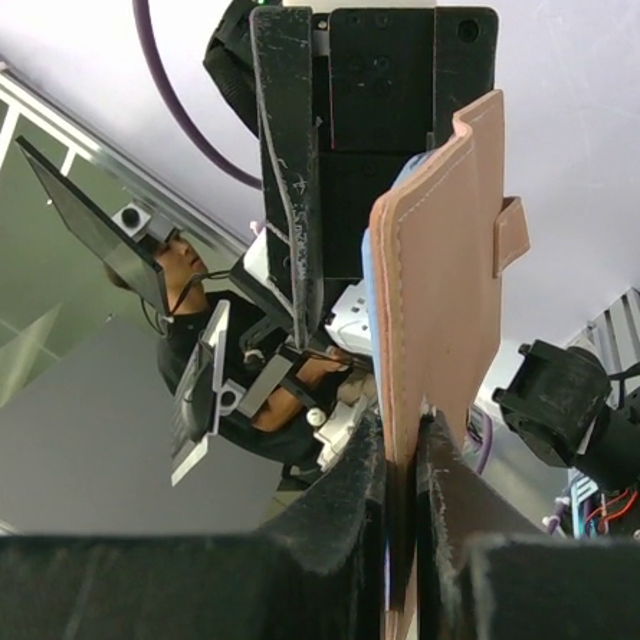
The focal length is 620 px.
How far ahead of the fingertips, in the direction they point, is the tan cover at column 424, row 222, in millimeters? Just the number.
12
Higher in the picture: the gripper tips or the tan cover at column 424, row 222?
The tan cover at column 424, row 222.
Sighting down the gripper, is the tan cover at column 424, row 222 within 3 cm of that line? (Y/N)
N.
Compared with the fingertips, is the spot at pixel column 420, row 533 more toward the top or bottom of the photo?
Bottom.
